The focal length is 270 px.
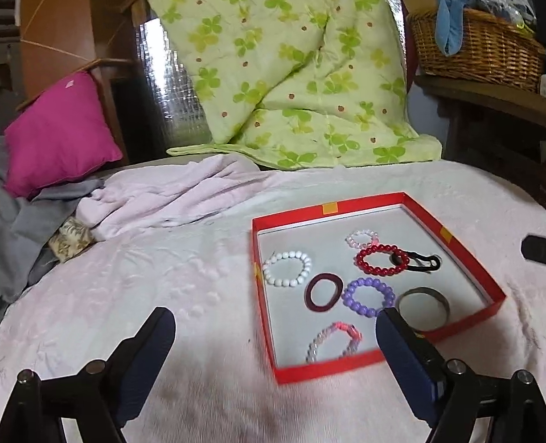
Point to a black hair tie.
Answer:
[416, 262]

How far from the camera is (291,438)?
0.168 metres

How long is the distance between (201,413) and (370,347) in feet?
0.558

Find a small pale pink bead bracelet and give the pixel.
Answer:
(362, 237)

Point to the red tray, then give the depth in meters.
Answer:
[367, 202], 0.433 meters

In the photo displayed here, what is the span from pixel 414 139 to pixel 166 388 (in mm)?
879

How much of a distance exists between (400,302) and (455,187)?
39.9cm

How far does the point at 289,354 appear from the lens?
0.787 feet

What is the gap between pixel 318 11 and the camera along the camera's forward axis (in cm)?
72.8

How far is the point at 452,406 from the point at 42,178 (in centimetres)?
85.6

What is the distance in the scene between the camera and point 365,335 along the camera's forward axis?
24.3cm

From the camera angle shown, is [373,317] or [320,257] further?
[320,257]

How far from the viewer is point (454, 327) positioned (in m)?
0.208

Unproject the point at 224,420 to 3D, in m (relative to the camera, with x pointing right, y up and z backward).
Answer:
(-0.042, -0.170, -0.187)

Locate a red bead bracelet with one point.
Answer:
(382, 260)

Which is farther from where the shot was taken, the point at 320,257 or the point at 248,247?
the point at 248,247

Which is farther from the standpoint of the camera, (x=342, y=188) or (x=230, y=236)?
(x=342, y=188)

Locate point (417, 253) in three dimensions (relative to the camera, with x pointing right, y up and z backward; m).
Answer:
(0.197, -0.041, -0.334)

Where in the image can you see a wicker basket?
[474, 46]

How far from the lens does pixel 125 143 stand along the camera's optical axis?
84.8 cm

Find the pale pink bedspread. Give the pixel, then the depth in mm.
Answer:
(140, 286), 359 mm

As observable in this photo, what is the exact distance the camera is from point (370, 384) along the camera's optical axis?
0.200 meters

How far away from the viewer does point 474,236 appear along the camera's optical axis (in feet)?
1.159
